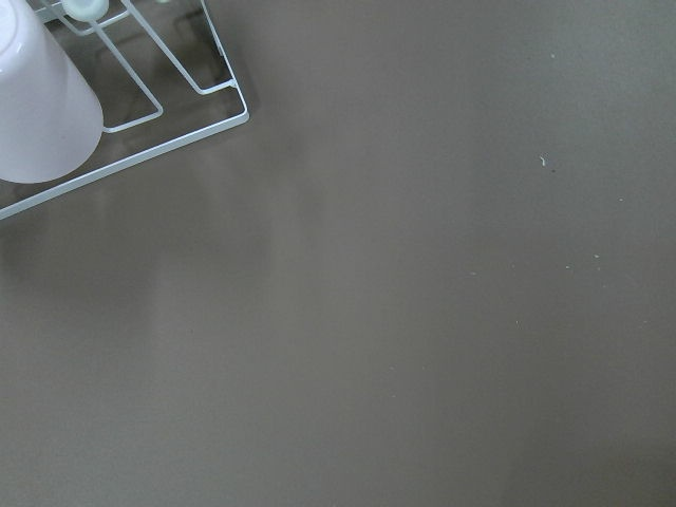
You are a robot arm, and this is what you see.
Query: Camera-to-spot at 23,87 range?
Result: 0.220 m
Query: Tell me the distance from the camera to the spot at 545,121.
Result: 0.386 m
Query: Between the spot at 315,371 and the spot at 23,87, what's the distance?
Result: 0.246 m
